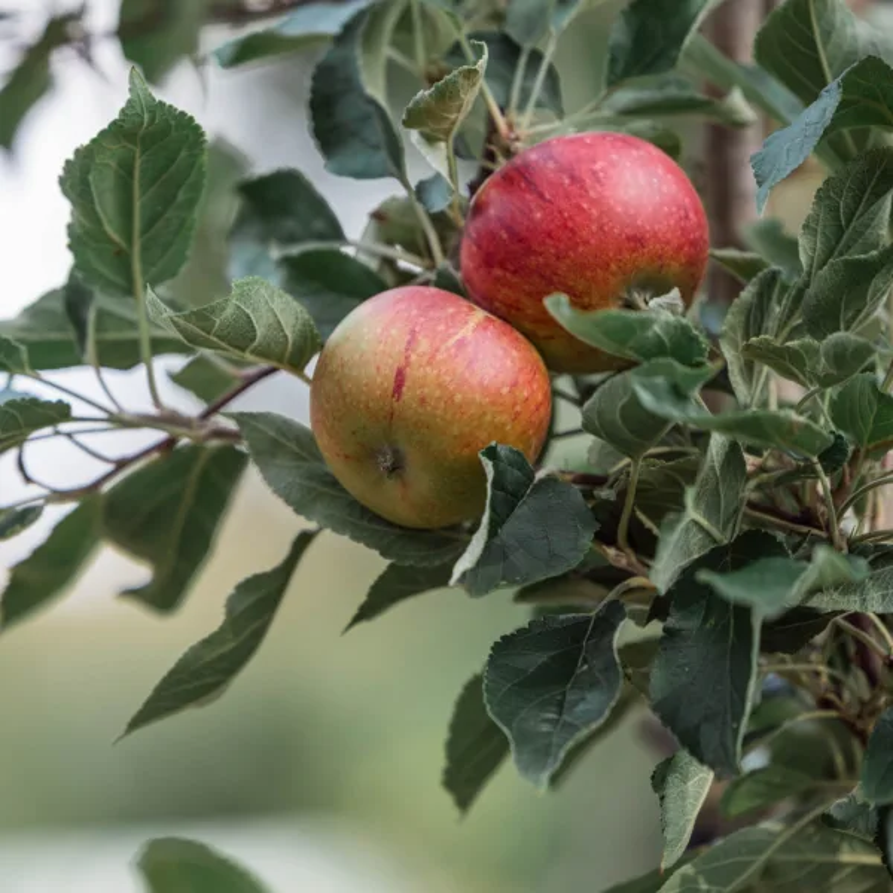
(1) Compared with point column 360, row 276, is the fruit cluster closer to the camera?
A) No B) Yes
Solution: B
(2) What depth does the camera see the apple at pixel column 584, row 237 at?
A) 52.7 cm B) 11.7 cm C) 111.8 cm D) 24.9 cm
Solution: A
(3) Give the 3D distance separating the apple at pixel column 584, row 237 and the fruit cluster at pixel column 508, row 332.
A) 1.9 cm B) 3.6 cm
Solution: B
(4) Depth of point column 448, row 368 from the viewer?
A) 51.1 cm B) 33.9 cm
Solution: A
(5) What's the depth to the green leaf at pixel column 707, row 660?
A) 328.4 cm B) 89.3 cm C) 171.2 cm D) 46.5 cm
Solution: D
